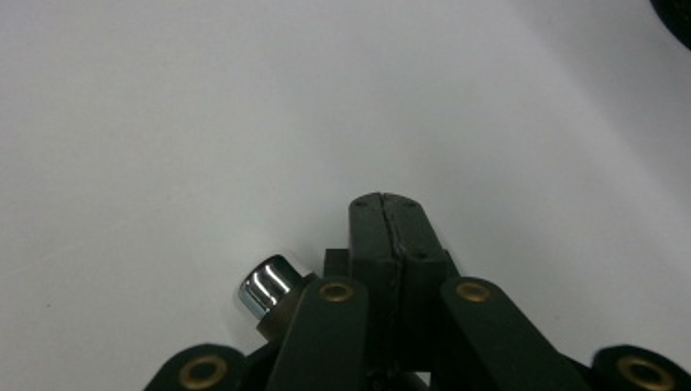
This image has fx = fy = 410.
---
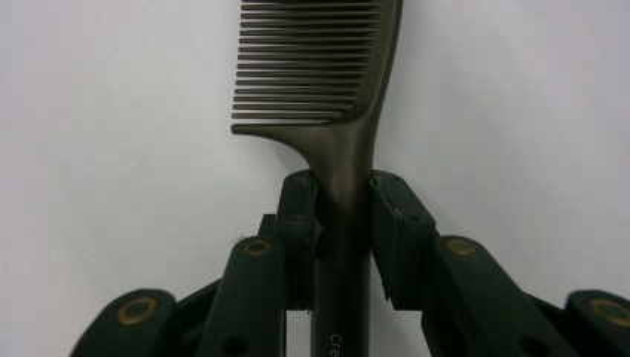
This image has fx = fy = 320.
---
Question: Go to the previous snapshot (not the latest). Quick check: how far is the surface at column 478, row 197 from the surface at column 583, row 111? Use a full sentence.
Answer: A straight line from the surface at column 478, row 197 to the surface at column 583, row 111 would be 47 mm long.

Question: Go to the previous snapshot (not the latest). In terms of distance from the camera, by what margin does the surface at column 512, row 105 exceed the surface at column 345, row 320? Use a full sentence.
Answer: The depth gap between the surface at column 345, row 320 and the farther surface at column 512, row 105 is 70 mm.

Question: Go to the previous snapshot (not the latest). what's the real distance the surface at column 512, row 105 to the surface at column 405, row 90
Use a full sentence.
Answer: A string stretched from the surface at column 512, row 105 to the surface at column 405, row 90 would measure 35 mm.

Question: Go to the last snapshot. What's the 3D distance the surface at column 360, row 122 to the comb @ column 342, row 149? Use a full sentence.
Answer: As the crow flies, the surface at column 360, row 122 to the comb @ column 342, row 149 is 9 mm.

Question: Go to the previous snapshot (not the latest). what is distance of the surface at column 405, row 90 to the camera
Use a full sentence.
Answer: The distance from the camera to the surface at column 405, row 90 comes out to 134 mm.

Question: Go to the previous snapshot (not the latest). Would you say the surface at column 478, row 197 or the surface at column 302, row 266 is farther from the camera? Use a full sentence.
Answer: Between the surface at column 478, row 197 and the surface at column 302, row 266, the object deeper in the scene is the surface at column 478, row 197.

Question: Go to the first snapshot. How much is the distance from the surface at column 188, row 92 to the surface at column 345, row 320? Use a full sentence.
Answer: Going straight from the surface at column 188, row 92 to the surface at column 345, row 320 covers 103 mm.

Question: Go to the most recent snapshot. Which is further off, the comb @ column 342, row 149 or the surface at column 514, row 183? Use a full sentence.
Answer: Of the two, the comb @ column 342, row 149 and the surface at column 514, row 183, the farther is the surface at column 514, row 183.

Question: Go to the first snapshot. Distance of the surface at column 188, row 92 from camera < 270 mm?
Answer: yes

